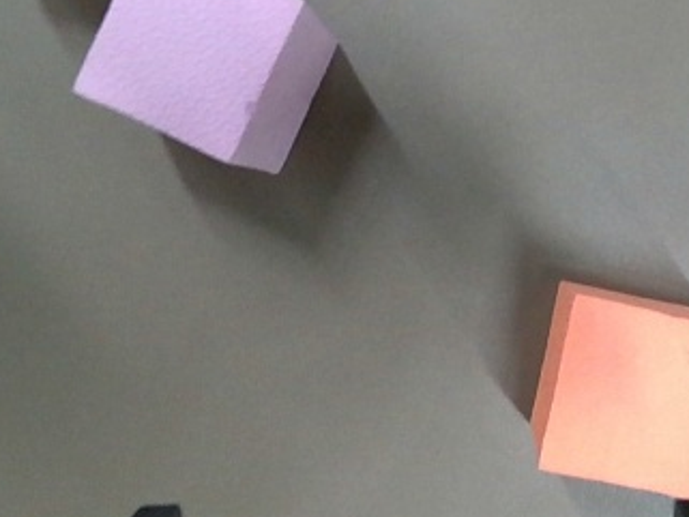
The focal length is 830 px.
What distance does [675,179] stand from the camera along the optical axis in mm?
313

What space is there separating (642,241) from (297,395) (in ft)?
0.499

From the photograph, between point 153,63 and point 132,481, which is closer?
point 153,63

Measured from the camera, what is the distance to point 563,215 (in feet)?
1.058

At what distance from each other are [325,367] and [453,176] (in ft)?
0.304

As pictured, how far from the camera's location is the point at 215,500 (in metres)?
0.354

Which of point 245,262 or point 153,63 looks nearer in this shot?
point 153,63

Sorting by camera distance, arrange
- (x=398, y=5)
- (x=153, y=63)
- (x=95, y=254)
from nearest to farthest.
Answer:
(x=153, y=63) < (x=398, y=5) < (x=95, y=254)

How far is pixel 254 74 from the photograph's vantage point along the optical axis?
0.281m

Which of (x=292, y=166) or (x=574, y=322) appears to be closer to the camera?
(x=574, y=322)

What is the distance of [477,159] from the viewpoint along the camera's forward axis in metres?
0.328

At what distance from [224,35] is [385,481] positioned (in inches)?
7.20

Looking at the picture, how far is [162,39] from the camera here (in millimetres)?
287

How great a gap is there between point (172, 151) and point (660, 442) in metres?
0.220

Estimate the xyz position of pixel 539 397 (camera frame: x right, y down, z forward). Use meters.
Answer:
(0.074, 0.053, 0.311)

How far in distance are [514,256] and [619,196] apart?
0.159ft

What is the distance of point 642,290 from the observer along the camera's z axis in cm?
31.8

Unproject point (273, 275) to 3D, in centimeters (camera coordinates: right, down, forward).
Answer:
(-2.7, 0.7, 34.6)

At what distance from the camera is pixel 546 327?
0.326 metres

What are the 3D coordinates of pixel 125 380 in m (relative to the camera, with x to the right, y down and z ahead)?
(-0.087, 0.049, 0.359)

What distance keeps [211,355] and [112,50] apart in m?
0.127

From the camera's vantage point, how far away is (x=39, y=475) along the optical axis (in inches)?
14.47

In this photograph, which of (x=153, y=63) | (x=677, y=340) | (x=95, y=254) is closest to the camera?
(x=677, y=340)
